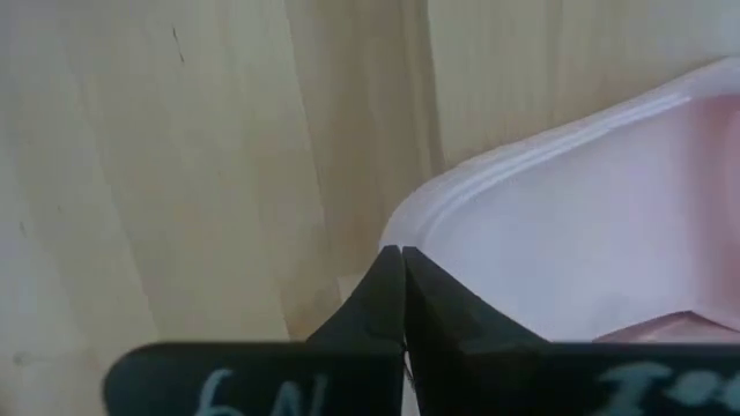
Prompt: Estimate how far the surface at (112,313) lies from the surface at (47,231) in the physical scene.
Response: 7.1 cm

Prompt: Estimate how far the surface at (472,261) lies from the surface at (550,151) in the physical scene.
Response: 4.7 cm

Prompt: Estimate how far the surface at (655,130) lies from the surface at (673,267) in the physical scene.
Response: 5.6 cm

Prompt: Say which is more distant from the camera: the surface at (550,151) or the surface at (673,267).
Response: the surface at (673,267)

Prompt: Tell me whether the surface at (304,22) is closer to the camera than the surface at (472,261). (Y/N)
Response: N

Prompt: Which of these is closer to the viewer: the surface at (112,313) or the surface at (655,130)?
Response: the surface at (655,130)

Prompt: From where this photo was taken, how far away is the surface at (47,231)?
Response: 25.4 cm

